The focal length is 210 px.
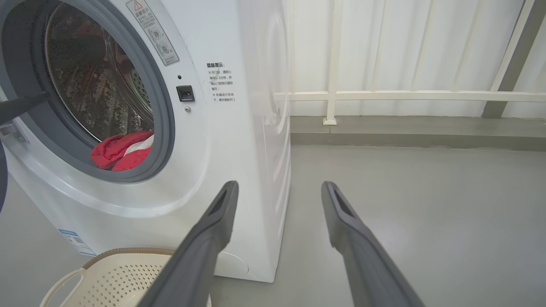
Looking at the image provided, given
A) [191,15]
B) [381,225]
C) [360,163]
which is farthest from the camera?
[360,163]

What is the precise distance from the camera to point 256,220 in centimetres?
38.2

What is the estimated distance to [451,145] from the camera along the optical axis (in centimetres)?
100.4

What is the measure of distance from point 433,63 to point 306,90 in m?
0.648

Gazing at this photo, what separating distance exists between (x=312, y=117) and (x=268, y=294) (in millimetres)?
1032

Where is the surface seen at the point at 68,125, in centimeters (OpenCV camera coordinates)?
(-44.0, -9.5, 43.8)

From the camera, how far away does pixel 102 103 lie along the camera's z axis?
0.610 meters

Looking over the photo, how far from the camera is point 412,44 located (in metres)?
1.010

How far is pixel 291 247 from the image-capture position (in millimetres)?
614

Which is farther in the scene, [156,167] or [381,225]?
[381,225]

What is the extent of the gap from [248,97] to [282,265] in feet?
1.531

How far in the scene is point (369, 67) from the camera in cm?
110.3

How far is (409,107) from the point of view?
3.926 feet

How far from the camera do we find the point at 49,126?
39.7 centimetres

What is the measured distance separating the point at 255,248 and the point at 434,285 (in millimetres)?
451

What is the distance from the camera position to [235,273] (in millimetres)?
503

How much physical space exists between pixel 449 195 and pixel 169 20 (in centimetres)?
95.6

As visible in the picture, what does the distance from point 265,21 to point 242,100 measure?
15.9 cm

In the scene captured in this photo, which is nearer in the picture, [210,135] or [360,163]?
[210,135]

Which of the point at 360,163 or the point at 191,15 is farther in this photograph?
the point at 360,163

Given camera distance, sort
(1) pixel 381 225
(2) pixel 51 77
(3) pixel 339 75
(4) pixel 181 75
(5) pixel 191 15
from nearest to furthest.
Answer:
(5) pixel 191 15 < (4) pixel 181 75 < (2) pixel 51 77 < (1) pixel 381 225 < (3) pixel 339 75

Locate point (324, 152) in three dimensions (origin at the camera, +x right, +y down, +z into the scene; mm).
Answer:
(270, -90, 1073)

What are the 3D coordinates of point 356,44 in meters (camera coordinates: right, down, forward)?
(0.434, -0.645, 1.062)
